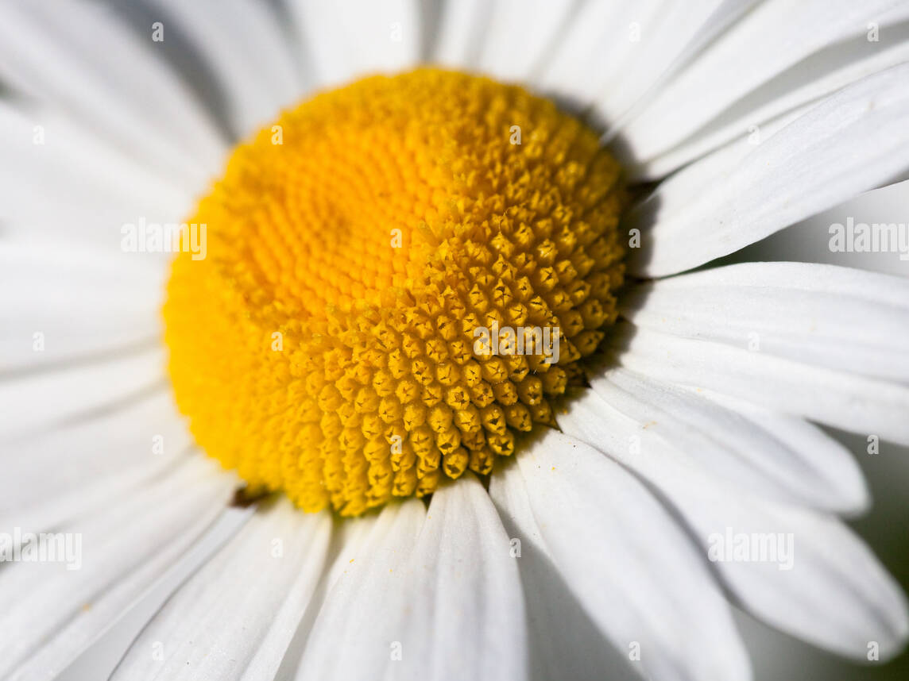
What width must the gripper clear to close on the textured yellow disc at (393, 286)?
1.4 cm.
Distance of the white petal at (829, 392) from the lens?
4.2 cm.
